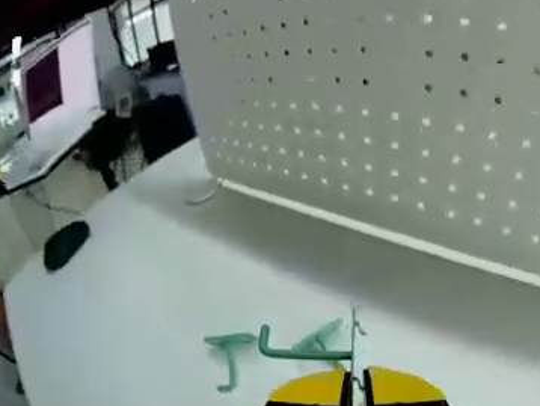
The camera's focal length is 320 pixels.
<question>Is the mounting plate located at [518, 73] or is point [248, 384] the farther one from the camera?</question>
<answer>point [248, 384]</answer>
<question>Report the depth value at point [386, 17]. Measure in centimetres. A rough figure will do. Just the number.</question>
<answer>19</answer>
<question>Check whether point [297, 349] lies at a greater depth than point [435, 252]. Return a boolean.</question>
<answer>false</answer>
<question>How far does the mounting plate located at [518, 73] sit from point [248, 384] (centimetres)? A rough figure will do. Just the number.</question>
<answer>29</answer>
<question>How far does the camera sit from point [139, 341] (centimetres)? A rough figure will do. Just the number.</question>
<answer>27</answer>
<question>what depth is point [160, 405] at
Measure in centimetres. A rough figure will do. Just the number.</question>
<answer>21</answer>
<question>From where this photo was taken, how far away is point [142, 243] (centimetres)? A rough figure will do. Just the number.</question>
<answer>40</answer>
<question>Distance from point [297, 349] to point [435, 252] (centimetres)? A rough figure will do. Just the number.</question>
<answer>15</answer>
